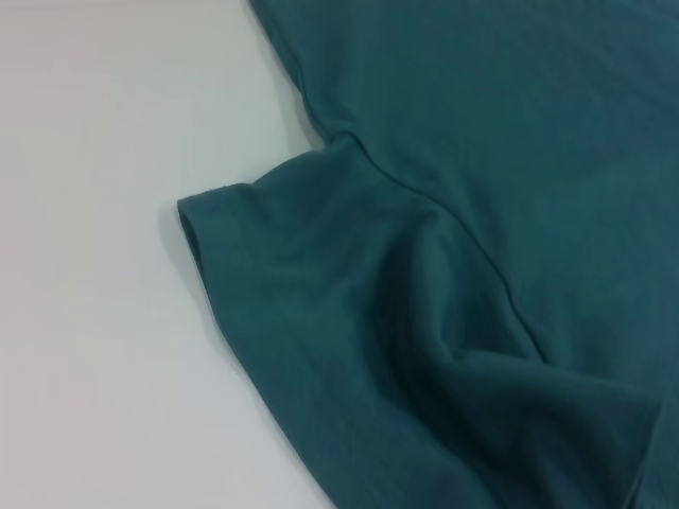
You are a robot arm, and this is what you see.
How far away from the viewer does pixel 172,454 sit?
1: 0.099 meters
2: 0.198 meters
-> 2
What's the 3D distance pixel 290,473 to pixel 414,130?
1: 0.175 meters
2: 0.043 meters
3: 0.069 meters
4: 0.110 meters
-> 1
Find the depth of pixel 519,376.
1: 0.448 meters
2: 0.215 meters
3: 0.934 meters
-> 2
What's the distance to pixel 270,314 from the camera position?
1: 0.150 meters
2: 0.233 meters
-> 2
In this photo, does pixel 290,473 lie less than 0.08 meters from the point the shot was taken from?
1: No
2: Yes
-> 1
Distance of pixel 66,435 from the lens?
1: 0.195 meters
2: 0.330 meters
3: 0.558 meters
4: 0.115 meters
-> 1
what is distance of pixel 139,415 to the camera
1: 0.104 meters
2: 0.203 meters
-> 2
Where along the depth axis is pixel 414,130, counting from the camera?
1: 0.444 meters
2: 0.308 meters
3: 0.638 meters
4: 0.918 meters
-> 2
